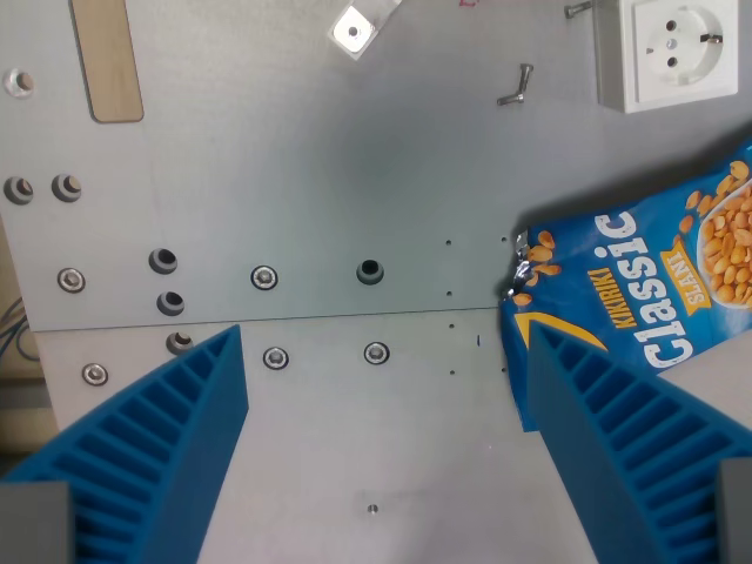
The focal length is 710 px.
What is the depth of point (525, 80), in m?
0.420
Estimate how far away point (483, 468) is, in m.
0.524
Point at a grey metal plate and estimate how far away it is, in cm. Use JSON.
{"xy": [421, 441], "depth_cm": 51.5}
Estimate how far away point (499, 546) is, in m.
0.553
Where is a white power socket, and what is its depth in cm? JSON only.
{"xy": [666, 52], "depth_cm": 38.5}
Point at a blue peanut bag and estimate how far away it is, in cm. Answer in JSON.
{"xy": [646, 279], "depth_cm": 42.8}
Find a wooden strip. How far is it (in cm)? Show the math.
Position in the image: (102, 29)
Edge pixels: (83, 64), (133, 55)
Span in pixels = √((133 - 83)² + (64 - 55)²) = 51 px
Real span ≈ 3.0 cm
Distance = focal length · real span / span in pixels = 710 · 3.0 / 51 = 41.8 cm
